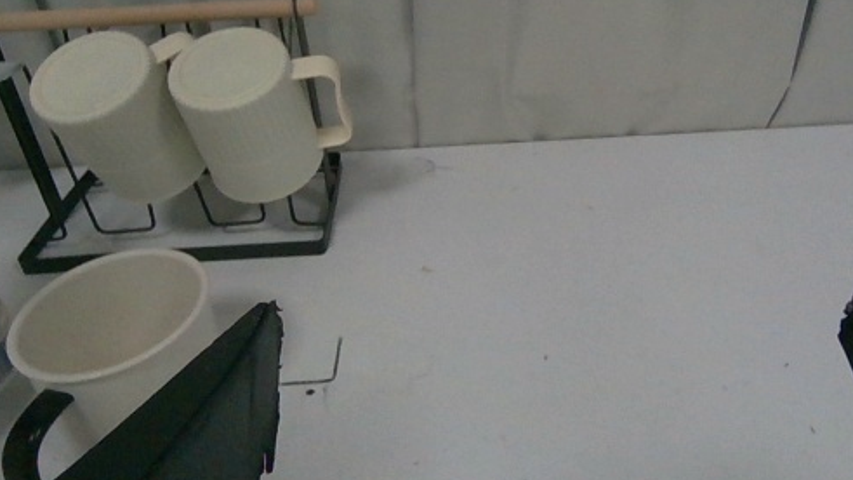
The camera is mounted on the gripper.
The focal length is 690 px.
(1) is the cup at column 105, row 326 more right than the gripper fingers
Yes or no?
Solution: no
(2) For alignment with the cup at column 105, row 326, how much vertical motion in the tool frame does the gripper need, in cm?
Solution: 21.0 down
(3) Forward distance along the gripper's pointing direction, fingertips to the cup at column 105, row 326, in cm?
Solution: 21.0
